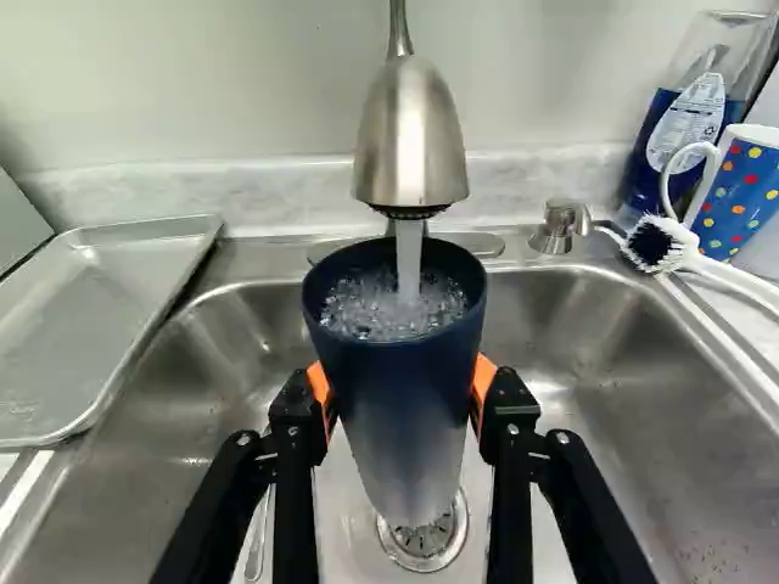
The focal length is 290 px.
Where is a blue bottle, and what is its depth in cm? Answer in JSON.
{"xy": [688, 128], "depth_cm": 32.3}
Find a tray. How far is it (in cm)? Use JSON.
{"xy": [104, 316], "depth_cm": 30.1}
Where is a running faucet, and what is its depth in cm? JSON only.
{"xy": [413, 135], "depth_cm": 11.5}
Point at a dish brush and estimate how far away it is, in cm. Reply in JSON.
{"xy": [657, 247], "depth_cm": 32.2}
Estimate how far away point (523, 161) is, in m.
0.401
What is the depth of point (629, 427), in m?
0.353
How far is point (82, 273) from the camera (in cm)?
37.5
